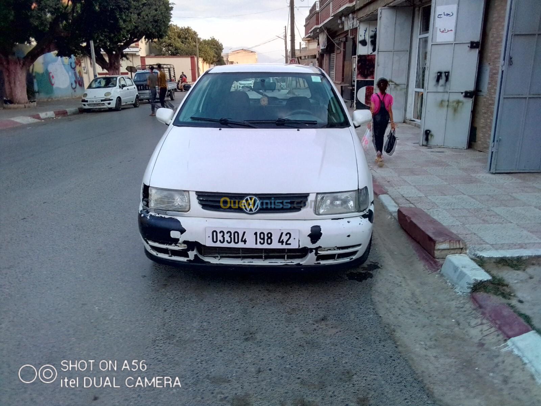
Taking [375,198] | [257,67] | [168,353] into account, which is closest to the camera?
[168,353]

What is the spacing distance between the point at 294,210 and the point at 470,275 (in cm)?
147

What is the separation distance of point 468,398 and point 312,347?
3.02 feet

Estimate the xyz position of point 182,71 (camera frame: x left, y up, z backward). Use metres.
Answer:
(8.06, 12.04, -41.84)

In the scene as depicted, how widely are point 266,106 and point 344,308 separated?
6.82 feet

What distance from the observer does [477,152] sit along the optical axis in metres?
8.72

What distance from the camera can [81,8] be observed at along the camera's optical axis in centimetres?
1980

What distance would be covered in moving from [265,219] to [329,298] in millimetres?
831

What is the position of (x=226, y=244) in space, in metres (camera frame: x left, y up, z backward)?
(0.32, -0.30, -3.25)

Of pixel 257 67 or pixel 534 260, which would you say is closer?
pixel 534 260

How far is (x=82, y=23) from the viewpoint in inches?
798

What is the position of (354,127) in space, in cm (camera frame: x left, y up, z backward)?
(-81, 73, -443)

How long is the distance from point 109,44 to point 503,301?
30733mm

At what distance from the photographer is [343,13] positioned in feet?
63.1

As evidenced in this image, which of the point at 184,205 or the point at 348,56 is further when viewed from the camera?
the point at 348,56

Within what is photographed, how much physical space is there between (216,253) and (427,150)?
6.93 m

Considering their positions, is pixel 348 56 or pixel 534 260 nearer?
pixel 534 260

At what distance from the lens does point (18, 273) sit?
12.6 feet

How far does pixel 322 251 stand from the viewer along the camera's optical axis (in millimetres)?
3316

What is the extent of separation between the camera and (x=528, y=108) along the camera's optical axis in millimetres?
6543

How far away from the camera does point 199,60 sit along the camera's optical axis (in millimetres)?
64625

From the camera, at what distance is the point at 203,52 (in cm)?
6969

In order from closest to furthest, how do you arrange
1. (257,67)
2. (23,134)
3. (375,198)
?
(257,67) < (375,198) < (23,134)
